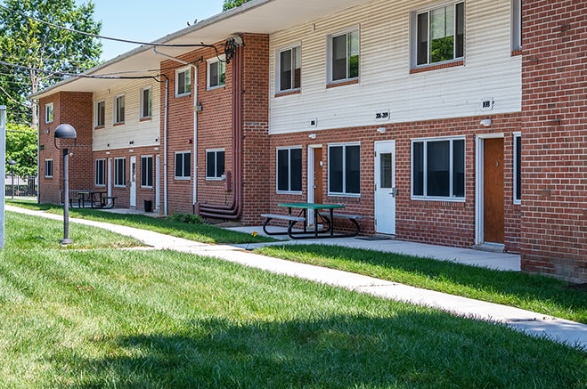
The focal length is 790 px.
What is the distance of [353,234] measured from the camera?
18891 millimetres

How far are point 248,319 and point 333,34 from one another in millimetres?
13122

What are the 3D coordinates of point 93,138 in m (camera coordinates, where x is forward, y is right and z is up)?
(38.35, -9.70, 2.73)

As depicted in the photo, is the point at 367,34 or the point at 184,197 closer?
the point at 367,34

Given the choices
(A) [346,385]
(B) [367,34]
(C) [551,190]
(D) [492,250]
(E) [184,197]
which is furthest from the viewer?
(E) [184,197]

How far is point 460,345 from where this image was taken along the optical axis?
672 cm

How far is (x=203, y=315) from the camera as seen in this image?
8.13 metres

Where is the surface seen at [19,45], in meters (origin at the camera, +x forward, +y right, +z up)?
(60.58, -21.11, 11.45)

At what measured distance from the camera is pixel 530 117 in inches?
468

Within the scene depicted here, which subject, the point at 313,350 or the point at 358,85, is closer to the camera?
the point at 313,350

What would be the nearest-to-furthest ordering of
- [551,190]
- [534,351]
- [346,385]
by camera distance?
[346,385] < [534,351] < [551,190]

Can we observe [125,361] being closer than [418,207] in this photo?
Yes

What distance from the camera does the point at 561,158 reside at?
1142cm

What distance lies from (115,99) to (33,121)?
98.2 ft

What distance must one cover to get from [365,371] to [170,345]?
5.89 ft

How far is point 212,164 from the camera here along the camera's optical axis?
82.3 ft

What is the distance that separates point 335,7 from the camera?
62.4 ft

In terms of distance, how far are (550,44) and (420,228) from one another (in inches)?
242

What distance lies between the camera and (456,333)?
23.8 ft

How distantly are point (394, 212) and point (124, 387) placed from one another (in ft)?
41.4

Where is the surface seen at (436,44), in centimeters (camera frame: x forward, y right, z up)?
(1649, 299, 316)

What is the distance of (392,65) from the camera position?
17.6 m

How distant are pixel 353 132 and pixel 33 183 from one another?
37725mm
